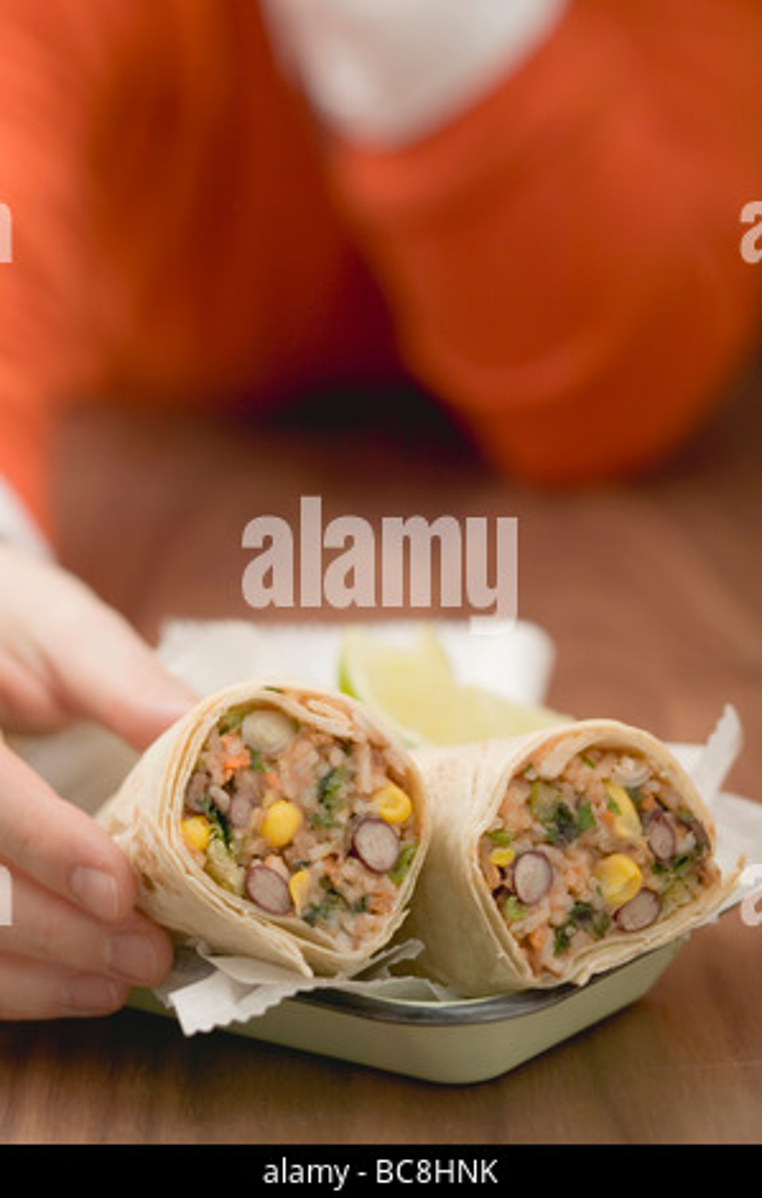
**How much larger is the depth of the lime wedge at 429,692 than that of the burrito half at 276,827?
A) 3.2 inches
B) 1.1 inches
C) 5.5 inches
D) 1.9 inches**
C

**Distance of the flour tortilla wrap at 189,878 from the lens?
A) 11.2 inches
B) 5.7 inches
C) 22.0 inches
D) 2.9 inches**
C

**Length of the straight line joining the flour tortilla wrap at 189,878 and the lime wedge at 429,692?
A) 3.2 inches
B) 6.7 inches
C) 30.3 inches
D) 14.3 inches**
B

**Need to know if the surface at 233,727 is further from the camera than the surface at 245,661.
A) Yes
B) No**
B

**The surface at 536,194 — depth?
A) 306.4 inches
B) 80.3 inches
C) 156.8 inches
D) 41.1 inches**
D

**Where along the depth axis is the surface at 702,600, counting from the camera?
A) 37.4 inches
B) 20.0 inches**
A

